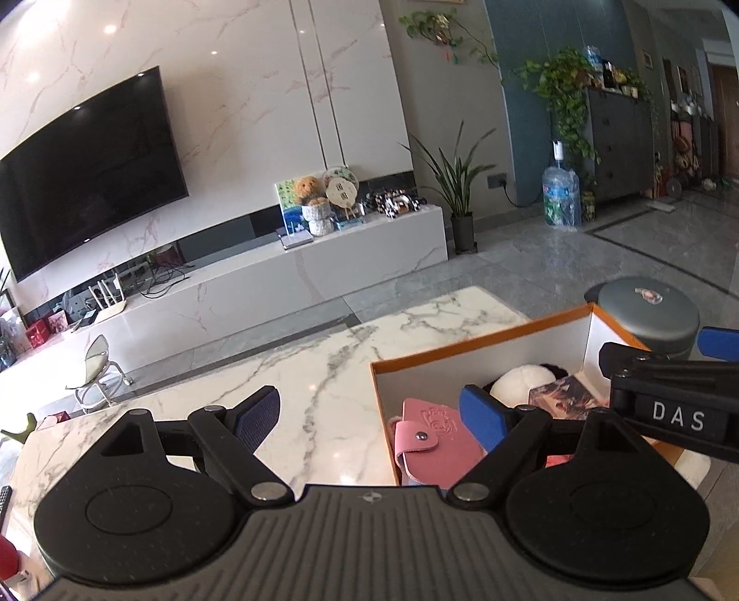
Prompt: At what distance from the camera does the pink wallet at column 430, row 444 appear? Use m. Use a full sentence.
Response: The depth of the pink wallet at column 430, row 444 is 0.243 metres.

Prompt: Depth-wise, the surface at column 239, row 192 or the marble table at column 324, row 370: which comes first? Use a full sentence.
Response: When the surface at column 239, row 192 and the marble table at column 324, row 370 are compared by distance to the camera, the closer is the marble table at column 324, row 370.

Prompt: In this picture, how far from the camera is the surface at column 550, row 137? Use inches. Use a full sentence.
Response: The z-distance from the camera to the surface at column 550, row 137 is 78.8 inches.

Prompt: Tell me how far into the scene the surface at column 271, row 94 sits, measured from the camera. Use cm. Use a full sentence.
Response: The distance from the camera to the surface at column 271, row 94 is 139.1 centimetres.

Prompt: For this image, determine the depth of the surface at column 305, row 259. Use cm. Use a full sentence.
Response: Relative to the camera, the surface at column 305, row 259 sits at a depth of 154.1 centimetres.

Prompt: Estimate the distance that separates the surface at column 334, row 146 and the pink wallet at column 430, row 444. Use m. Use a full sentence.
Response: The direct distance between the surface at column 334, row 146 and the pink wallet at column 430, row 444 works out to 1.666 metres.

